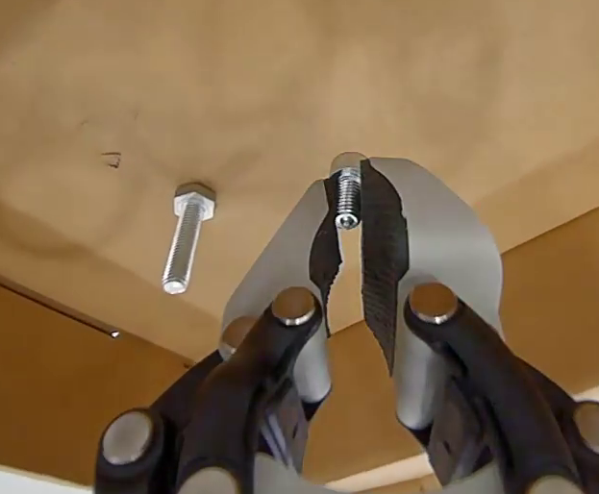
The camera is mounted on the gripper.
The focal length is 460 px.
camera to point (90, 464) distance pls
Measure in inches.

approx. 8.3 inches

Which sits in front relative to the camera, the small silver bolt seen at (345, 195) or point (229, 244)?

the small silver bolt seen at (345, 195)

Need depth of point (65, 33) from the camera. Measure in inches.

approx. 5.2 inches

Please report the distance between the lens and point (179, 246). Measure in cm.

approx. 16.2 centimeters

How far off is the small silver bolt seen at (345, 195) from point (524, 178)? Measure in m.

approx. 0.083 meters

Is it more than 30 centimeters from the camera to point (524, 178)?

no

